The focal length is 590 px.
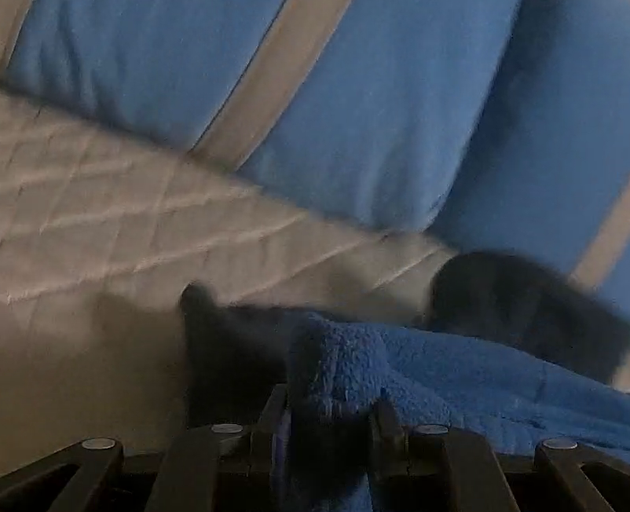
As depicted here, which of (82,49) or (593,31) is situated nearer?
(82,49)

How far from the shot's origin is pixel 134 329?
0.29 m

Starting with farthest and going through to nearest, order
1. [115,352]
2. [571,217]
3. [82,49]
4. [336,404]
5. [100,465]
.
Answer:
[571,217]
[82,49]
[115,352]
[336,404]
[100,465]

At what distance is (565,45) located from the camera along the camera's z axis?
46.0 cm

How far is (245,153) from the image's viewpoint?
0.42m

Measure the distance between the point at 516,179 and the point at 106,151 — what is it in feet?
1.11

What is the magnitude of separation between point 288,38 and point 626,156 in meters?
0.34

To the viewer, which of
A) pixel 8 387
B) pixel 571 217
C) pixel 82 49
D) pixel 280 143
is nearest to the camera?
pixel 8 387

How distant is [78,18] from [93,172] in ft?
0.33

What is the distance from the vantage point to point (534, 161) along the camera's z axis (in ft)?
1.61

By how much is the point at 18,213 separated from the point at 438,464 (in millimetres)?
288

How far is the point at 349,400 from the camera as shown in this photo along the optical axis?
0.416 feet

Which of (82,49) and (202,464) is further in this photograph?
(82,49)

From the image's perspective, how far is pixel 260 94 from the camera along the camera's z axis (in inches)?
15.63

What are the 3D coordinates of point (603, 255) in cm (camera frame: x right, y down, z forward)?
(28.9, -0.2, 54.1)

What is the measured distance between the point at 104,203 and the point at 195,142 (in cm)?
9.3

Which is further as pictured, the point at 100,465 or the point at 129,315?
the point at 129,315

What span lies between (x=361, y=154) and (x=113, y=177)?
0.18 metres

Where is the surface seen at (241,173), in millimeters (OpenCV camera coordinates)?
(-55, -62, 435)

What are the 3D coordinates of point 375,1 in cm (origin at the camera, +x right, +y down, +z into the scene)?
(4.2, -18.3, 39.2)

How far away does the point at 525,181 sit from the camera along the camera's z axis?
0.50 metres

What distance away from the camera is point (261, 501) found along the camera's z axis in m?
0.09

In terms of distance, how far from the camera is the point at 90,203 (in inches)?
13.41
